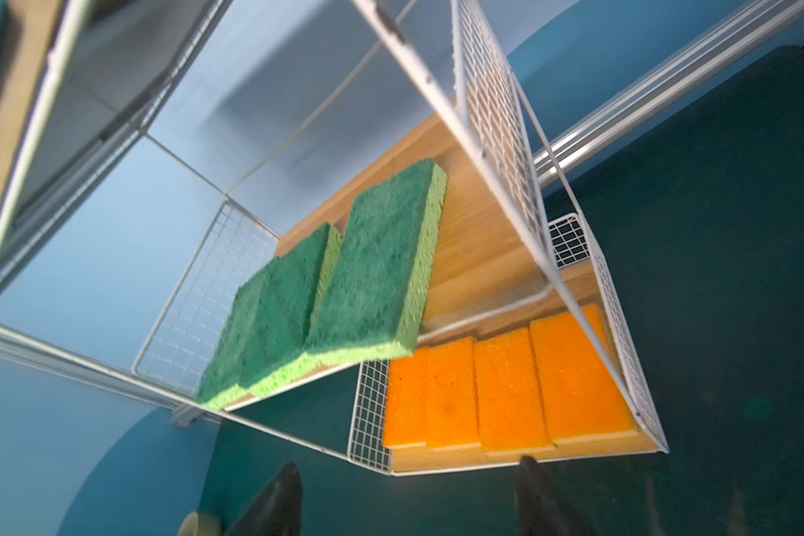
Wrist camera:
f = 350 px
The off-center distance of the green sponge at x=369, y=319 from the gripper centerline is 1.7 cm to the left.
The estimated depth of the green sponge at x=369, y=319 from the camera is 18.4 cm.
